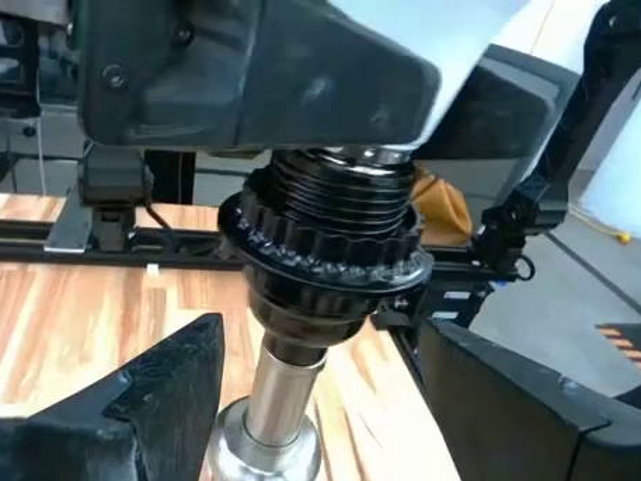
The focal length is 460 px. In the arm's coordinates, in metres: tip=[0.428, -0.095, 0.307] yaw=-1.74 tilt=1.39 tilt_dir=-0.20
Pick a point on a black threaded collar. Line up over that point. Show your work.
Black threaded collar: pixel (330, 223)
Where the gripper would land: (309, 335)
Offset right in the picture ≈ -0.001 m
Offset up in the picture ≈ 0.004 m
Picture right, in the arm's axes = (cos(yaw), sin(yaw)) = (cos(-1.74), sin(-1.74)) = (-0.168, -0.986)
Picture up, in the arm's axes = (-sin(yaw), cos(yaw)) = (0.986, -0.168)
Move = offset right × picture right + offset up × picture up = -0.001 × (-0.168, -0.986) + 0.004 × (0.986, -0.168) = (0.004, 0.000) m
New position = tip + move = (0.428, -0.095) + (0.004, 0.000) = (0.432, -0.095) m
Length of the move = √(0.004² + 0.000²) = 0.004 m
Lined up before the move (within 0.02 m)? 0.004 < 0.02, so yes
